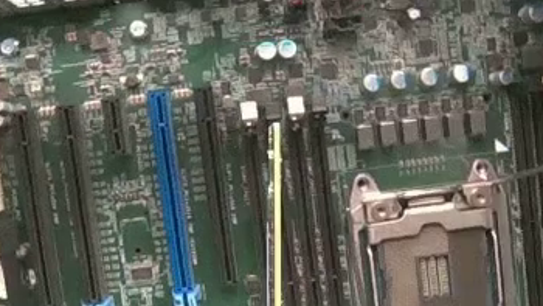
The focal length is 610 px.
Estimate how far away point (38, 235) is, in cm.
27.6
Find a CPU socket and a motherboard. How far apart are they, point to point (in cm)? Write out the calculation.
CPU socket: pixel (432, 250), depth: about 28.7 cm
Motherboard: pixel (449, 289), depth: about 28.9 cm
Gap in the image plane: about 2.1 cm
Depth gap = 28.9 - 28.7 = 0.2 cm
Straight-line distance = sqrt(gap in the image plane^2 + depth gap^2) = sqrt(2.1^2 + 0.2^2) = 2.1 cm
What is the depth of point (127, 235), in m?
0.285
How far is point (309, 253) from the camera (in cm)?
28.6
